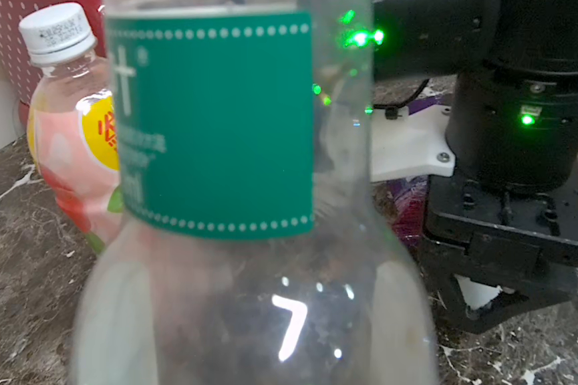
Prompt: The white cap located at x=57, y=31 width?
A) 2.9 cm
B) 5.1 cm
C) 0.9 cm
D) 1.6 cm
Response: A

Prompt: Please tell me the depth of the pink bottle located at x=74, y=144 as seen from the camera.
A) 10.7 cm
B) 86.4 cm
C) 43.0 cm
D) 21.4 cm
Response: D

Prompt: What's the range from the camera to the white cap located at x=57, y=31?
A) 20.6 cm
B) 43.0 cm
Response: A

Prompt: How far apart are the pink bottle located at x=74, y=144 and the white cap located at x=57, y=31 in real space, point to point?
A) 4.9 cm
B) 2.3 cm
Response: A

